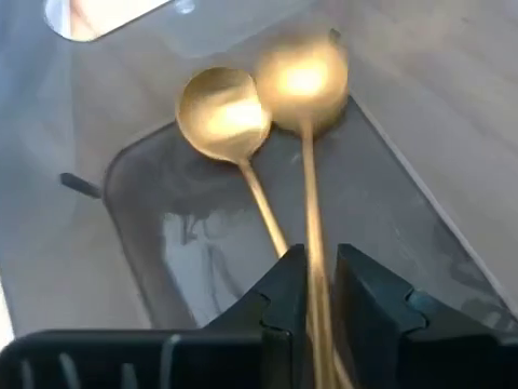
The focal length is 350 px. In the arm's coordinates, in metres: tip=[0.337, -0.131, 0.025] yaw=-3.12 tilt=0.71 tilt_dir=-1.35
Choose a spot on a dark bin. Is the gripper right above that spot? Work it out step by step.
Dark bin: at (424, 205)
Spot straight below the gripper: (331, 264)
Error right in the picture ≈ 0.038 m
Error up in the picture ≈ 0.025 m
Picture right, in the arm's axes = (cos(yaw), sin(yaw)) = (cos(-3.12), sin(-3.12)) = (-1.000, -0.022)
Picture up, in the arm's axes = (-sin(yaw), cos(yaw)) = (0.022, -1.000)
Move = error right × picture right + error up × picture up = 0.038 × (-1.000, -0.022) + 0.025 × (0.022, -1.000) = (-0.037, -0.026) m
Goal = tip + move = (0.337, -0.131) + (-0.037, -0.026) = (0.300, -0.157) m
Length of the move = √((-0.037)² + (-0.026)²) = 0.045 m
Lined up (within 0.02 m)? 0.045 ≥ 0.02, so no
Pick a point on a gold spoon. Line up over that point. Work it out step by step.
Gold spoon: at (303, 80)
Spot straight below the gripper: (331, 264)
Error right in the picture ≈ -0.009 m
Error up in the picture ≈ 0.075 m
Picture right, in the arm's axes = (cos(yaw), sin(yaw)) = (cos(-3.12), sin(-3.12)) = (-1.000, -0.022)
Picture up, in the arm's axes = (-sin(yaw), cos(yaw)) = (0.022, -1.000)
Move = error right × picture right + error up × picture up = -0.009 × (-1.000, -0.022) + 0.075 × (0.022, -1.000) = (0.011, -0.075) m
Goal = tip + move = (0.337, -0.131) + (0.011, -0.075) = (0.348, -0.206) m
Length of the move = √(0.011² + (-0.075)²) = 0.076 m
Lined up before the move (within 0.02 m)? 0.076 ≥ 0.02, so no
